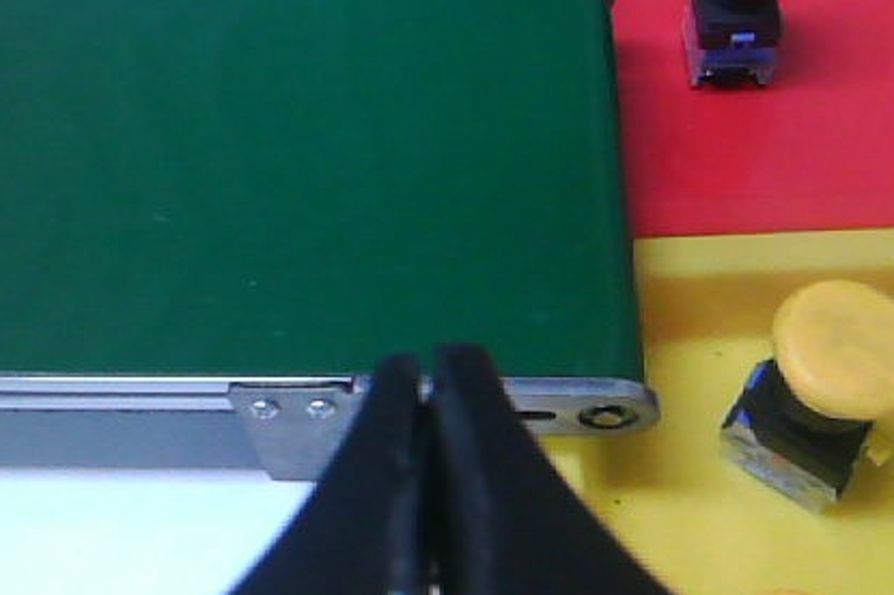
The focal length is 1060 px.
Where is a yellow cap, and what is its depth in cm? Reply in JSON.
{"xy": [847, 348], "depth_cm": 26.7}
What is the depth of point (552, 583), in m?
0.07
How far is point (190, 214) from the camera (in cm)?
31.4
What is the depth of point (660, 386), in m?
0.34
